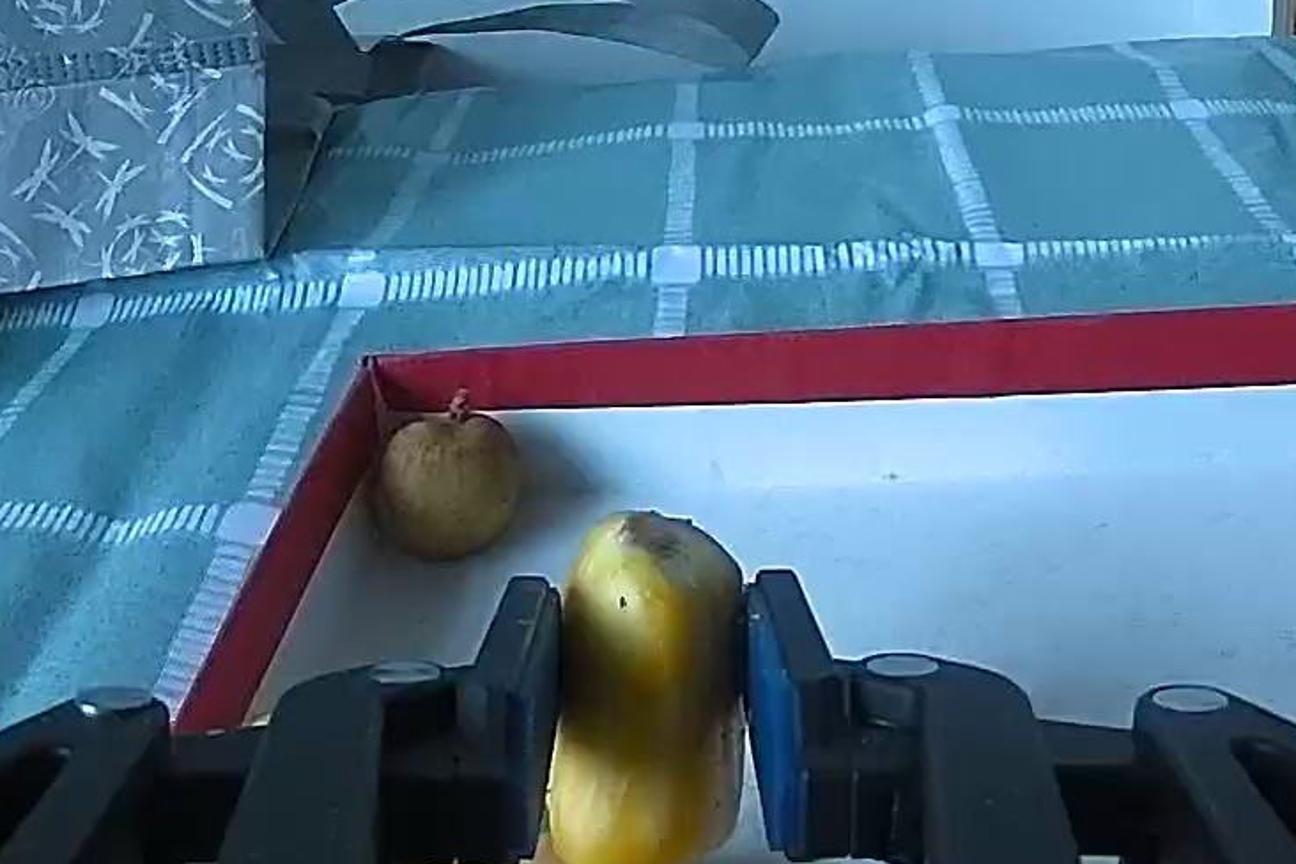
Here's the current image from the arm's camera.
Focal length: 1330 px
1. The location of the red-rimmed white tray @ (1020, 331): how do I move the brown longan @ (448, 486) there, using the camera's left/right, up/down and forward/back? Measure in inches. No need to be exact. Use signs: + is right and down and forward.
+5, -1, +0
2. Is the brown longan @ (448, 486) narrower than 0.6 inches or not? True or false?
false
